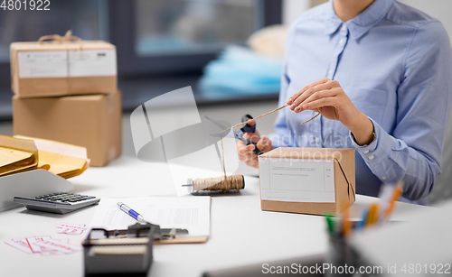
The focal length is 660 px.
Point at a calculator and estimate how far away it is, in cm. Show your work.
Pixel: (57, 202)
Edge pixels: (14, 202), (99, 199)
Span in the image = √((99 − 14)² + (202 − 199)²) = 85 px
Physical span ≈ 16.1 cm
Distance from the camera = focal length × physical span ÷ span in the image = 660 × 16.1 ÷ 85 = 125.0 cm
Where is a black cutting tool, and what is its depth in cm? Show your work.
Pixel: (239, 133)
Edge pixels: (204, 116), (263, 152)
Span in the image = √((263 − 204)² + (152 − 116)²) = 69 px
Physical span ≈ 14.6 cm
Distance from the camera = focal length × physical span ÷ span in the image = 660 × 14.6 ÷ 69 = 139.7 cm
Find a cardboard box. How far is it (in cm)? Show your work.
Pixel: (73, 122)
Edge pixels: (13, 111), (120, 131)
Span in the image = √((120 − 13)² + (131 − 111)²) = 109 px
Physical span ≈ 26.8 cm
Distance from the camera = focal length × physical span ÷ span in the image = 660 × 26.8 ÷ 109 = 162.3 cm
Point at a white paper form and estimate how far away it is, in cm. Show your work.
Pixel: (157, 213)
Edge pixels: (96, 212), (210, 214)
Span in the image = √((210 − 96)² + (214 − 212)²) = 114 px
Physical span ≈ 21.2 cm
Distance from the camera = focal length × physical span ÷ span in the image = 660 × 21.2 ÷ 114 = 122.7 cm
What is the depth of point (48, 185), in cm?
132.2
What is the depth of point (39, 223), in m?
1.204
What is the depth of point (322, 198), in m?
1.207
